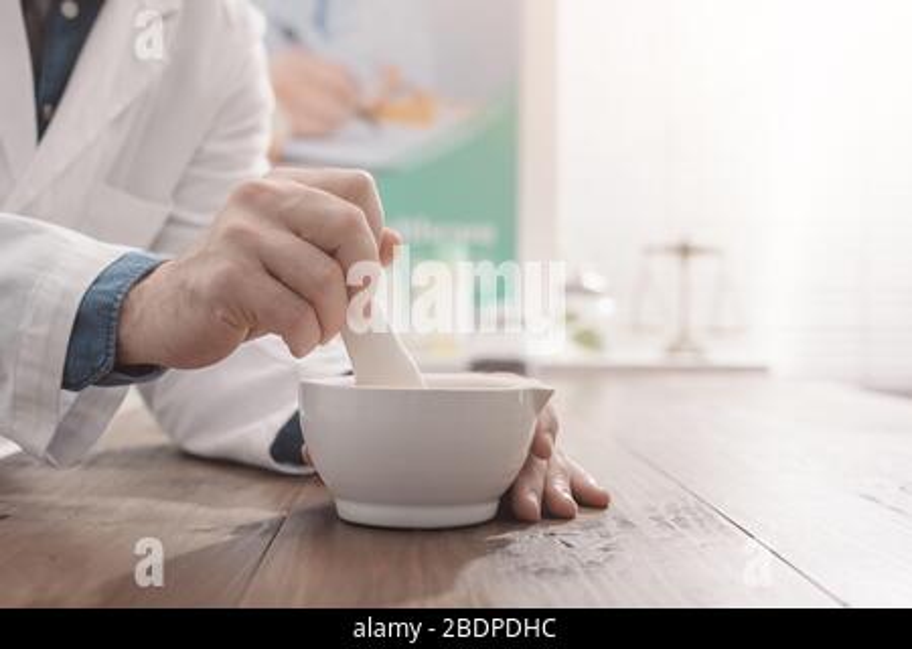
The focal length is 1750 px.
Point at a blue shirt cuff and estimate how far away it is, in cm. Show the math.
Pixel: (104, 329)
Edge pixels: (86, 388), (130, 252)
Size in pixels = sqrt((130 - 86)**2 + (388 - 252)**2) = 143 px
Physical size ~ 9.4 cm
Distance from the camera = focal length * physical size / size in pixels = 1750 * 9.4 / 143 = 115.0 cm
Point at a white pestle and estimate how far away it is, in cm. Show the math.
Pixel: (382, 355)
Edge pixels: (347, 325), (420, 388)
Size in pixels = sqrt((420 - 347)**2 + (388 - 325)**2) = 96 px
Physical size ~ 6.4 cm
Distance from the camera = focal length * physical size / size in pixels = 1750 * 6.4 / 96 = 116.7 cm
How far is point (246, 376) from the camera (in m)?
1.521
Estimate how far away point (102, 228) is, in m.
1.590
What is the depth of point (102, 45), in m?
1.528
